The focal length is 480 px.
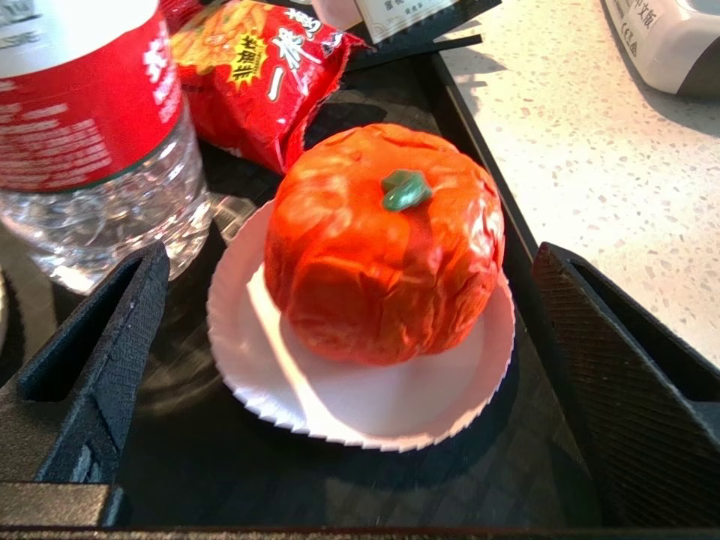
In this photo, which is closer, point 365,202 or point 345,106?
point 365,202

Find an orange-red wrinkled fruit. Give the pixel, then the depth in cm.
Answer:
(384, 244), 12.9 cm

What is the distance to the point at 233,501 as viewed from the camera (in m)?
0.141

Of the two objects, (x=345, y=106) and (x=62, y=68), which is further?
(x=345, y=106)

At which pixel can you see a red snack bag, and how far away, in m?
[263,72], 0.183 m

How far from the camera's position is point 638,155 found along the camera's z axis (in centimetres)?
24.2

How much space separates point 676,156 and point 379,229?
188mm

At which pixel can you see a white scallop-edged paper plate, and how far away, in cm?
[356, 397], 15.7 cm

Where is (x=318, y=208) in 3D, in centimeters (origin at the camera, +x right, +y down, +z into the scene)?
(-1.2, -1.7, 13.5)

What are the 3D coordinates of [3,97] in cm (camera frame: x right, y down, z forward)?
(-7.5, -3.6, 9.4)

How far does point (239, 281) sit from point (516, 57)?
204 mm

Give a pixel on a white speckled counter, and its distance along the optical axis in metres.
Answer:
(643,172), 0.236 metres

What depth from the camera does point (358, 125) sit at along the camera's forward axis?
0.236 m

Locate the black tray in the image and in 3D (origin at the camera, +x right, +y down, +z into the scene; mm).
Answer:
[252,466], at (-34, 61, 147)

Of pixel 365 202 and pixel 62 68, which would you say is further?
pixel 365 202

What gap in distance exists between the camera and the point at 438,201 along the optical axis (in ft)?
0.453

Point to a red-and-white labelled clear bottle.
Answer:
[57, 112]

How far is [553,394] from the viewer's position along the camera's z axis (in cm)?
17.0

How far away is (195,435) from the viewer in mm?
150

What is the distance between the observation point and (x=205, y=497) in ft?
0.462

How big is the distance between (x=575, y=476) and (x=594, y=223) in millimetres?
109

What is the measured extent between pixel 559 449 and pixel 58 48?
0.175 metres

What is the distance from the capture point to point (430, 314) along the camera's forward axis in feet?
0.445
